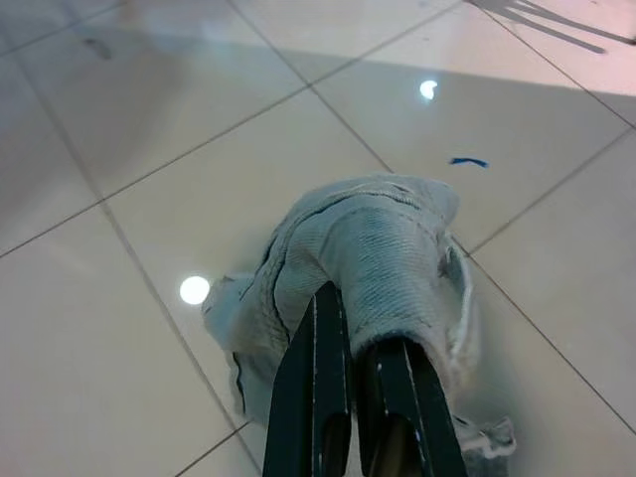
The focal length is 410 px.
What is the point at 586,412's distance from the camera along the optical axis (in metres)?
0.781

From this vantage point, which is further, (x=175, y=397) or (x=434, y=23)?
(x=434, y=23)

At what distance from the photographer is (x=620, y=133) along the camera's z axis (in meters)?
1.009

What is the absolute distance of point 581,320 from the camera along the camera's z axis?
840 millimetres

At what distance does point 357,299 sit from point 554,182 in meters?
1.037

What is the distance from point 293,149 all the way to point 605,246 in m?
0.742

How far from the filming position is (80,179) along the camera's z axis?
95.7 centimetres

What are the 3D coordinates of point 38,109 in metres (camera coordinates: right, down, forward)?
(-0.732, -0.321, 1.037)

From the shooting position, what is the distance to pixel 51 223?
0.917 metres

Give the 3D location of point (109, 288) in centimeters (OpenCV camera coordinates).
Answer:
(-45.3, 11.5, 85.7)

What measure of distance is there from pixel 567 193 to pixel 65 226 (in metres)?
1.160

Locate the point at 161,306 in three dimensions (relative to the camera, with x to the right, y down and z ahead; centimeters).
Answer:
(-33.6, 14.9, 84.1)

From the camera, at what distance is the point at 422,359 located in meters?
0.073

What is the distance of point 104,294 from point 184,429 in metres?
0.328

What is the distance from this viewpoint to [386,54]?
1.112 meters

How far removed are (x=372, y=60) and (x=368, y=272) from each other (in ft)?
3.713

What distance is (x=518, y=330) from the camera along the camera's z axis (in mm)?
829

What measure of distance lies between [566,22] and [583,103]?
0.962ft

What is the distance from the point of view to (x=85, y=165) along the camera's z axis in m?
0.970
